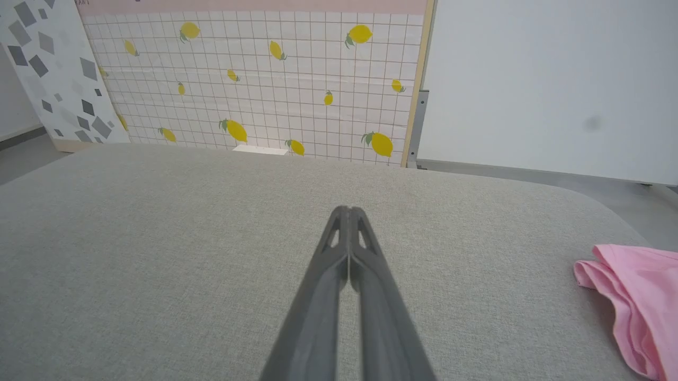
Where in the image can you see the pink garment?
[635,296]

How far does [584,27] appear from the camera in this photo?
2.679 feet

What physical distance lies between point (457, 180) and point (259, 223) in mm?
330

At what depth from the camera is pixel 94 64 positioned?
102.1cm

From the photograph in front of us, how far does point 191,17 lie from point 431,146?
102.1 centimetres

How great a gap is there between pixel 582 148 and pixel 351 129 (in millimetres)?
927

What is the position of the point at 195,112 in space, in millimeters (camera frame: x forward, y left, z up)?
(1059, 589, 316)

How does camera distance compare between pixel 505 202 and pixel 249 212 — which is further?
pixel 505 202

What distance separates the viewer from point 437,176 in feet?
1.51

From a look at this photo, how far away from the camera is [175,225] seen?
0.32 meters

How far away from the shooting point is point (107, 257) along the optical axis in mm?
281

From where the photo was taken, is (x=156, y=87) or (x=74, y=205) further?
(x=156, y=87)

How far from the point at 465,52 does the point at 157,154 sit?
1.00 metres

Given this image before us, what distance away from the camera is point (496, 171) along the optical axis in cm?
112.6

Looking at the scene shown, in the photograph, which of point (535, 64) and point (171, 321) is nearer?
point (171, 321)

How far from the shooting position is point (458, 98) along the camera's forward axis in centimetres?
101.1

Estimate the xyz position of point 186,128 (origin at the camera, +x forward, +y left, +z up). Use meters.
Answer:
(1.109, 0.658, 0.260)

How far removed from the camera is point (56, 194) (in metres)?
0.39
